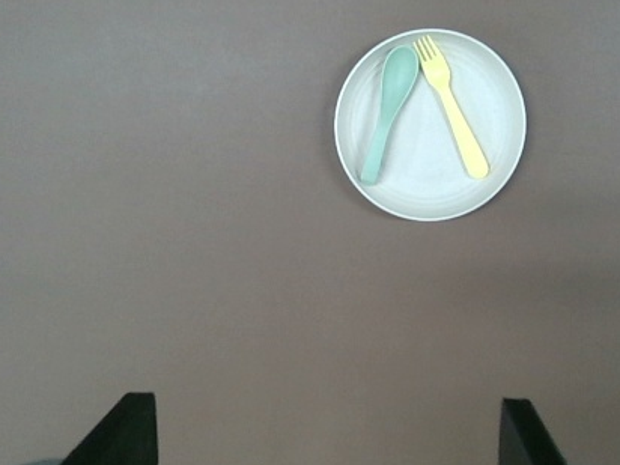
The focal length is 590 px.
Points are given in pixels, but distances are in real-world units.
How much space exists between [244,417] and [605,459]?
42.7 centimetres

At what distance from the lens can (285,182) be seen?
64.9 centimetres

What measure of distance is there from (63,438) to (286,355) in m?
0.29

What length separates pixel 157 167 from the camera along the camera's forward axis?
663 millimetres

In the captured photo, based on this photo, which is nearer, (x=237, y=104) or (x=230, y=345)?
(x=237, y=104)

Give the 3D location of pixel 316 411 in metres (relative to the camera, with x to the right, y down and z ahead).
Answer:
(0.009, 0.209, 0.693)

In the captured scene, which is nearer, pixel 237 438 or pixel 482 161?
pixel 482 161

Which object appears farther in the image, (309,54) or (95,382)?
(95,382)

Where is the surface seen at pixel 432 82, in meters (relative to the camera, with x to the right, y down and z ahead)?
(0.129, -0.159, 0.600)

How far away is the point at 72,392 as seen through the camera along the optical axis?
72.6 cm

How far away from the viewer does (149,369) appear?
2.323 ft

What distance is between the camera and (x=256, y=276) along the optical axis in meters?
0.67

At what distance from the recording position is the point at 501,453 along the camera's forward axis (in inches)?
5.69

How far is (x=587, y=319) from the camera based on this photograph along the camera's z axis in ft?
2.08

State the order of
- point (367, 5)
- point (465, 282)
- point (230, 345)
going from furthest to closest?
point (230, 345) → point (465, 282) → point (367, 5)

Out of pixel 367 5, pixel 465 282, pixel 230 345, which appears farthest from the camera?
pixel 230 345

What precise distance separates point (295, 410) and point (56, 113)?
1.413 ft

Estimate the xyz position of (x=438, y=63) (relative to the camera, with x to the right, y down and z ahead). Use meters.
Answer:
(0.134, -0.176, 0.593)

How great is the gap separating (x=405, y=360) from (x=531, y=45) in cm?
37.4

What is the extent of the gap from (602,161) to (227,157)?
0.41 meters

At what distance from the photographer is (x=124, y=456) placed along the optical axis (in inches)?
5.36

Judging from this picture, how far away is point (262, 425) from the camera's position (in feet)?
2.31

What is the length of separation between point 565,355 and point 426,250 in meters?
0.20
